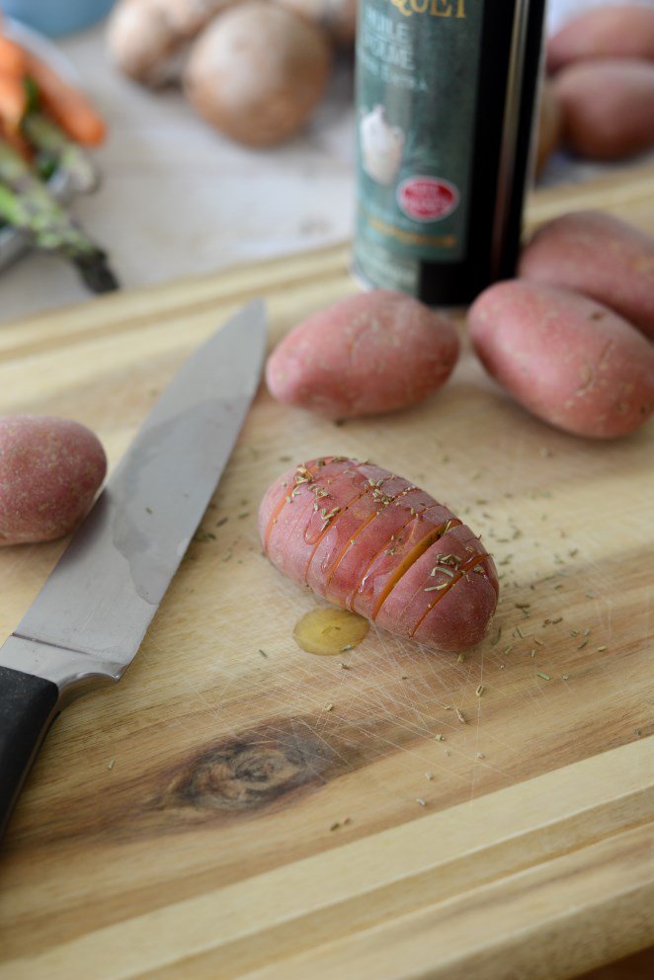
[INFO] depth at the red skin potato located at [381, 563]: 19.7 in
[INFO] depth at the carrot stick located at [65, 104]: 31.0 in
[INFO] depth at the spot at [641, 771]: 19.1 in
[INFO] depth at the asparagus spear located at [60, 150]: 30.2 in
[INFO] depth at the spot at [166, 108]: 33.4 in
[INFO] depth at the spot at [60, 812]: 18.8 in
